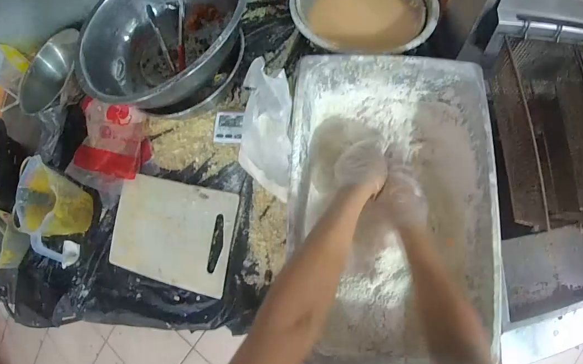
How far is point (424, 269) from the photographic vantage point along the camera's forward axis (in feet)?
1.411

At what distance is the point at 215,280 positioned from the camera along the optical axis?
25.63 inches

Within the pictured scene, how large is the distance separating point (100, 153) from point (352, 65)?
1.933 feet

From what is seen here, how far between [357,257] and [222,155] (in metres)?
0.348

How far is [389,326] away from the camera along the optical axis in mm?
543

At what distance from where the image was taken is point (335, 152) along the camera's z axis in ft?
2.174

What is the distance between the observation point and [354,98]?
0.654 meters

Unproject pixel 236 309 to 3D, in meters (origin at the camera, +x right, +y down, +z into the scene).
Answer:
(-0.116, 0.246, 0.635)

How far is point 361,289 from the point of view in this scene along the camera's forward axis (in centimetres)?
56.8

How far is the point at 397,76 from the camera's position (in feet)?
1.909

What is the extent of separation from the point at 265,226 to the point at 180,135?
0.921ft

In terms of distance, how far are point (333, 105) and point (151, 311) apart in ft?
1.909

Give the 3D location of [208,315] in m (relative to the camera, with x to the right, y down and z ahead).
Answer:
(-0.179, 0.263, 0.641)

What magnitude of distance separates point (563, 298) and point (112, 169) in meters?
1.045

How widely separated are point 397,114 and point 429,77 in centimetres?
10.1

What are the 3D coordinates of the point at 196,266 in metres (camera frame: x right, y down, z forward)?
(-0.198, 0.168, 0.662)

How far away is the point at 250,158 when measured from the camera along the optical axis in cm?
62.1

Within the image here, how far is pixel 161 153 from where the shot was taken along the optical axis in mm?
734
